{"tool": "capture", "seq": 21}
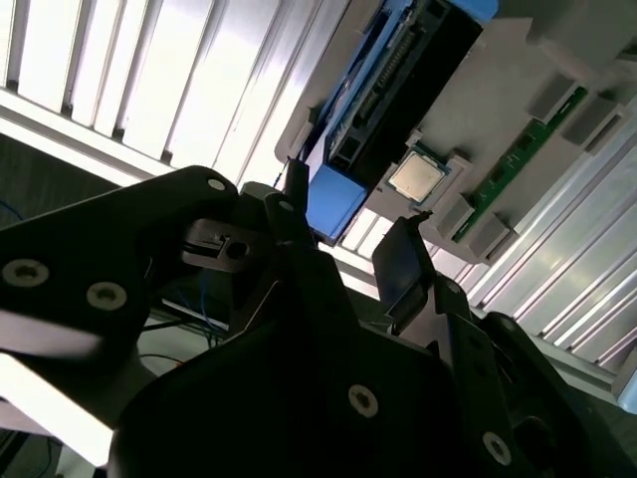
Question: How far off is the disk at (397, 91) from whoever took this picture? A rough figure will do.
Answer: 140 mm

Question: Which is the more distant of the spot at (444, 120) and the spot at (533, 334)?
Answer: The spot at (533, 334)

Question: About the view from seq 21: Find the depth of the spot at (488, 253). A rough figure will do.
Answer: 316 mm

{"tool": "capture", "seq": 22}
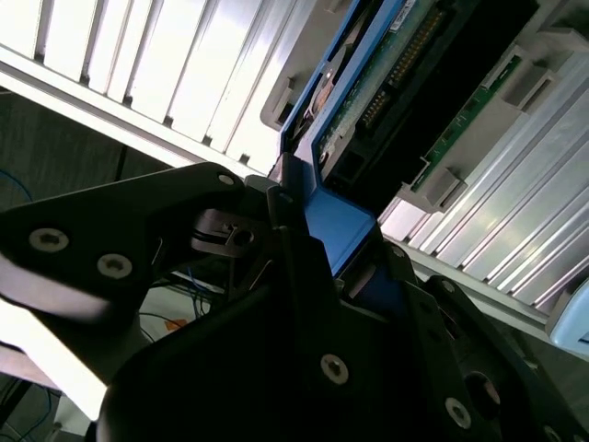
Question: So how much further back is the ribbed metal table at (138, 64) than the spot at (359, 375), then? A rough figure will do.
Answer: 252 mm

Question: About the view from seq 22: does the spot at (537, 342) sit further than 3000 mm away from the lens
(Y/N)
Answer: N

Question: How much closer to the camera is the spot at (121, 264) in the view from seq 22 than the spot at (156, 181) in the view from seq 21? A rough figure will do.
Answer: 25 mm

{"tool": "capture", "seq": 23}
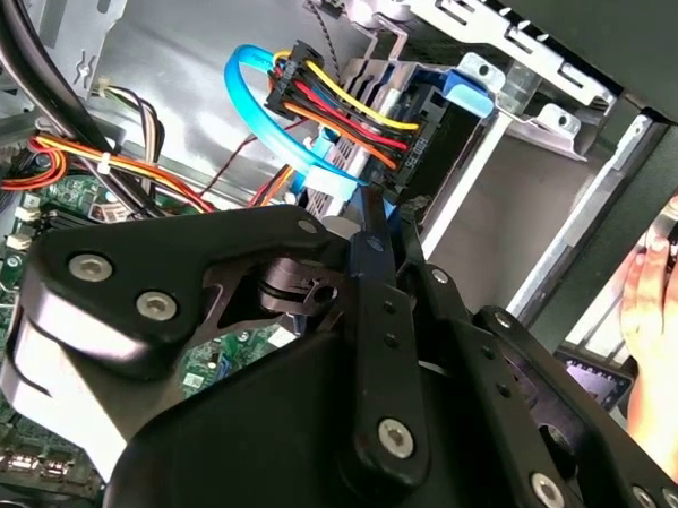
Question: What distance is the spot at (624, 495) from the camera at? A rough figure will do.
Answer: 76 mm

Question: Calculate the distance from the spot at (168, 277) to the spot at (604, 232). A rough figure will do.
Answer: 152 mm

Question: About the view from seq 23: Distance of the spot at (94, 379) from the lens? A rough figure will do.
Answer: 67 mm

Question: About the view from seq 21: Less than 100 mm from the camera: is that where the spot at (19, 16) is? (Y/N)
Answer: N

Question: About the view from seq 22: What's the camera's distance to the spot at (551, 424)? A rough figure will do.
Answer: 79 mm

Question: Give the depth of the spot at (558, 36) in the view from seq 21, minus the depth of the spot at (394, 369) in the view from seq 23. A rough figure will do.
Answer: 63 mm

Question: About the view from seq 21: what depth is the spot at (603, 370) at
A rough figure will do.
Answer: 422 mm

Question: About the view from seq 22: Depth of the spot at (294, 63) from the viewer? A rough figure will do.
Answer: 308 mm

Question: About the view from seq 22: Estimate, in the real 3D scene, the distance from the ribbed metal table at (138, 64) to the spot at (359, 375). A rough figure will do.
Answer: 335 mm

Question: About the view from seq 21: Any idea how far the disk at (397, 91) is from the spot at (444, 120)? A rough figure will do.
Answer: 163 mm

